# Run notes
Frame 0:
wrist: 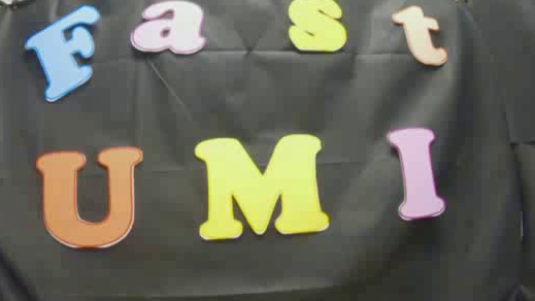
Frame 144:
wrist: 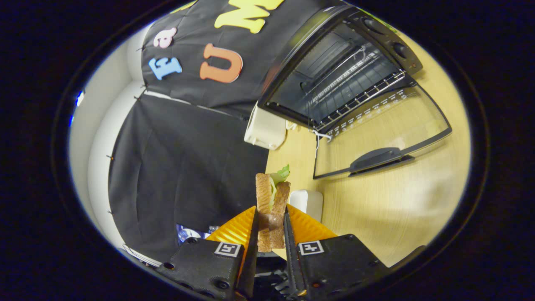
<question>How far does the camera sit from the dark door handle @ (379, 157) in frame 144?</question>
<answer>The camera is 0.164 metres from the dark door handle @ (379, 157) in frame 144.</answer>
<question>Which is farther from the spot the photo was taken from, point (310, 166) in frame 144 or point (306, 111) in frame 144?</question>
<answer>Point (310, 166) in frame 144 is further.</answer>
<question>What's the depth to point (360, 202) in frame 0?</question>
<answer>Somewhere near 0.900 metres.</answer>
